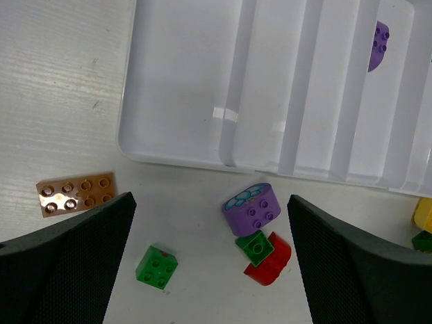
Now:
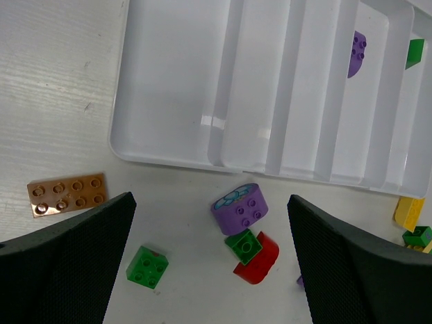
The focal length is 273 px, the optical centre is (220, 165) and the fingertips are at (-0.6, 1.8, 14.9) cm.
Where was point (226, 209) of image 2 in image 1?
[237, 210]
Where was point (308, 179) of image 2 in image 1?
[322, 179]
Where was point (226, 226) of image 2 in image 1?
[237, 227]
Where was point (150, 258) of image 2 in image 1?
[159, 258]
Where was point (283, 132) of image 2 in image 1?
[298, 129]
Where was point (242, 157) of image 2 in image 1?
[254, 156]
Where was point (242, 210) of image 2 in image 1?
[254, 211]
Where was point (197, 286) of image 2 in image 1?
[207, 287]
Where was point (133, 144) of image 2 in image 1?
[141, 142]
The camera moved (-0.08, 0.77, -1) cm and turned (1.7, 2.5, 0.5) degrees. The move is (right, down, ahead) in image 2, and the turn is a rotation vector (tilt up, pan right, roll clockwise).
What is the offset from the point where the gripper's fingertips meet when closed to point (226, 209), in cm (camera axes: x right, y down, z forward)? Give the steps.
Match in image 1: (237, 210)
Lens distortion: small
Without the rotation = (237, 210) rotated by (-1.7, -2.5, -0.5) degrees = (226, 218)
Disparity in y = 218 − 209 = 9 px, too small to triangulate
Depth ≈ 29.2 cm
Right of the camera = (x − centre x) × depth ÷ focal length = (226 − 220) × 29.2 ÷ 273 = 0.6 cm
Down from the camera = (y − centre y) × depth ÷ focal length = (209 − 165) × 29.2 ÷ 273 = 4.7 cm
From the fingertips = (right, down, depth) − fingertips = (0.6, 4.7, 29.2) − (-0.6, 1.8, 14.9) = (1.2, 2.9, 14.3) cm
Between the fingers? no
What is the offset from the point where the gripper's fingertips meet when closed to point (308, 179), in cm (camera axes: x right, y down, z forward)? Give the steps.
Match in image 1: (322, 179)
Lens distortion: small
Without the rotation = (322, 179) rotated by (-1.7, -2.5, -0.5) degrees = (309, 186)
Disparity in y = 186 − 179 = 7 px, too small to triangulate
Depth ≈ 36.1 cm
Right of the camera ≈ 11.6 cm
Down from the camera ≈ 1.7 cm
From the fingertips = (right, down, depth) − fingertips = (11.6, 1.7, 36.1) − (-0.6, 1.8, 14.9) = (12.2, -0.1, 21.2) cm
Between the fingers? no
